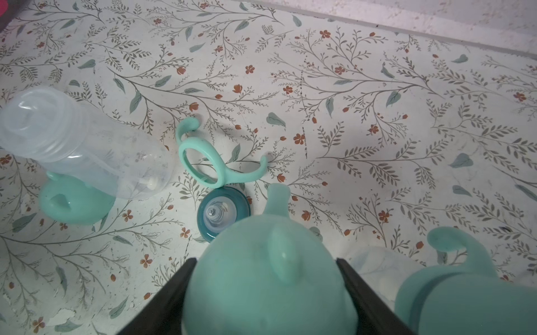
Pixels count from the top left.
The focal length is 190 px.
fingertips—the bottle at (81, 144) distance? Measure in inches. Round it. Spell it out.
seven inches
